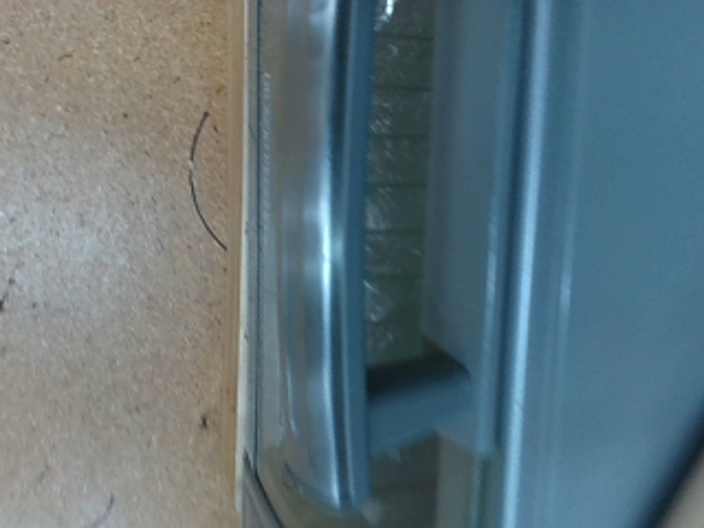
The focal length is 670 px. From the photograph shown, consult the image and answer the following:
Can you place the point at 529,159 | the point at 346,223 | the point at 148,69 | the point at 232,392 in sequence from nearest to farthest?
the point at 346,223
the point at 529,159
the point at 148,69
the point at 232,392

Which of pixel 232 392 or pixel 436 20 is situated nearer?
pixel 436 20

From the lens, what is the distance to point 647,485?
0.173 metres

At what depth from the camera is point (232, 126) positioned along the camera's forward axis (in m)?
0.367

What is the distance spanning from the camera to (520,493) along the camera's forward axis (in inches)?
6.41

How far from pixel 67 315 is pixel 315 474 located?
0.874 ft

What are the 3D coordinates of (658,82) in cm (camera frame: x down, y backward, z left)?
(-4.1, -15.6, -6.8)

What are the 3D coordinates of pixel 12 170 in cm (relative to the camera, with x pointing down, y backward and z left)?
(-4.5, -33.9, 17.5)

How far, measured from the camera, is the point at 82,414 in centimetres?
37.3

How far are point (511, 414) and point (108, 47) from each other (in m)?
0.283

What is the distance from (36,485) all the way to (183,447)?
8.0 centimetres

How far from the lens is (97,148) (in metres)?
0.349

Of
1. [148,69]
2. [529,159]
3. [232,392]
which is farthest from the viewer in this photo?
[232,392]

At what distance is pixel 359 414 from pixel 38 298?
0.276 meters

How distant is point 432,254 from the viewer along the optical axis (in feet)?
0.559

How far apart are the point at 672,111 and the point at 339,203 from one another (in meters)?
0.087

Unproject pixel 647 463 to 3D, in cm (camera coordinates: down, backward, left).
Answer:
(5.1, -17.2, -7.2)

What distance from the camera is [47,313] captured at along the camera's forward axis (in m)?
0.357

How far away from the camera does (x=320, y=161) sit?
12.5 cm

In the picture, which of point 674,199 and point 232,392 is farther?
point 232,392

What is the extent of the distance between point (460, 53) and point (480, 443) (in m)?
0.092

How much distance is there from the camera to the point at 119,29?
342mm

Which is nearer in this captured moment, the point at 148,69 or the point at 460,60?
the point at 460,60
